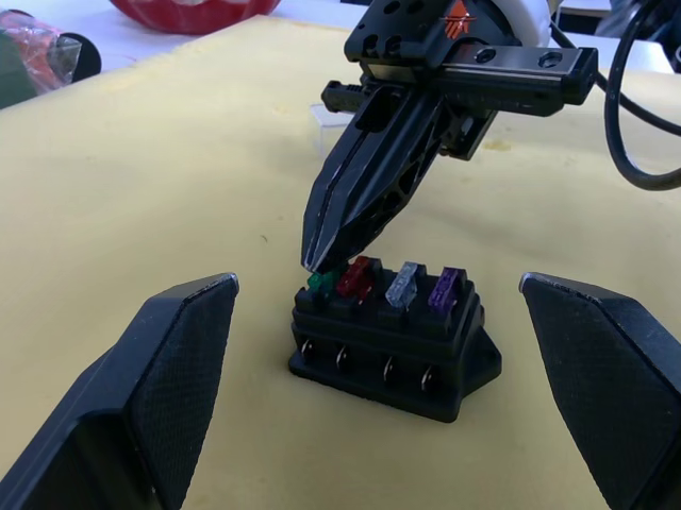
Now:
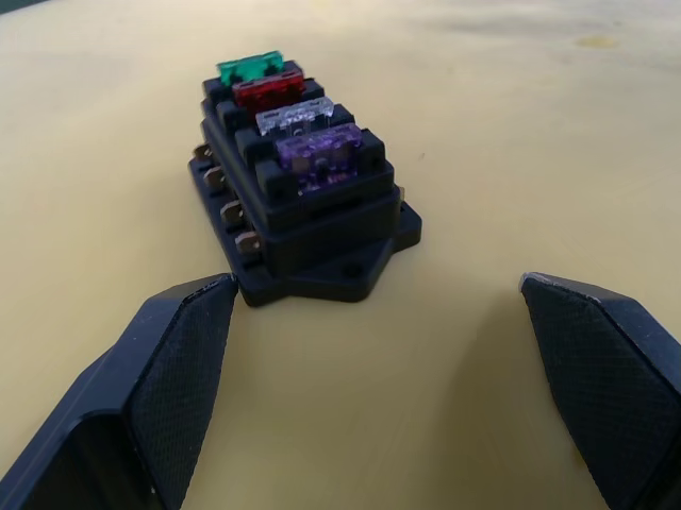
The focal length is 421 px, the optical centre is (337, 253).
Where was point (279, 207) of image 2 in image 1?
[316, 305]
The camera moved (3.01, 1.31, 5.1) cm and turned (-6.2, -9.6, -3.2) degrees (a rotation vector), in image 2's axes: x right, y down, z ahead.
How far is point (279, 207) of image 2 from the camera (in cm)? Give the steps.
Match in image 1: (316, 305)
Lens distortion: small
Without the rotation = (316, 305) rotated by (6.2, 9.6, 3.2) degrees = (385, 260)
Disparity in x = 385 - 279 = 106 px
Pixels from centre = 385 - 337 = 48 px
Depth = (focal length * move right - pixels from centre * move ahead) / disparity = (421 * 3.01 - 48 * 5.1) / 106 = (1267.21 - 244.8) / 106 = 1022.41 / 106 = 9.6 cm
